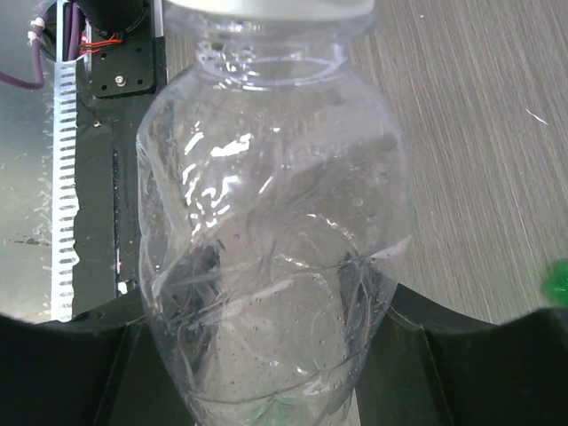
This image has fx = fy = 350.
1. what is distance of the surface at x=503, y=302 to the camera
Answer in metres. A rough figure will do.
~0.31 metres
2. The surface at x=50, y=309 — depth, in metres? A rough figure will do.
~0.34 metres
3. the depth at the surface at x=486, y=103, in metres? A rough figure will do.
~0.35 metres
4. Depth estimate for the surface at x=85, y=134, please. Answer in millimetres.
~371 millimetres
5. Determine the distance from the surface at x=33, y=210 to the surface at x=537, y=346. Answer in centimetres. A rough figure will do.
~43 centimetres
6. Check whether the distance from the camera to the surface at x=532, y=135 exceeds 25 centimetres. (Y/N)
Y
